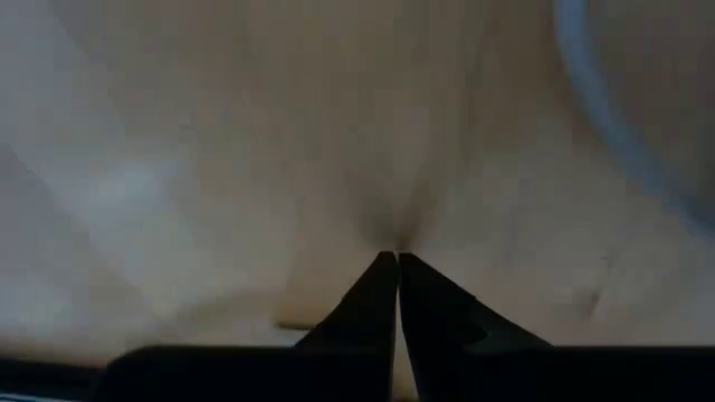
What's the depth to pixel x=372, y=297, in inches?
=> approx. 2.9 inches
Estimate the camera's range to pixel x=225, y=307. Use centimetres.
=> approx. 14.6 centimetres
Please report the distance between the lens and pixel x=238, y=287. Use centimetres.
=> approx. 13.6 centimetres
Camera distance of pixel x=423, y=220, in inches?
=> approx. 4.0 inches
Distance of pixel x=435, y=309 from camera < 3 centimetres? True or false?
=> false
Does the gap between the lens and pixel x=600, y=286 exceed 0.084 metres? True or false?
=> true
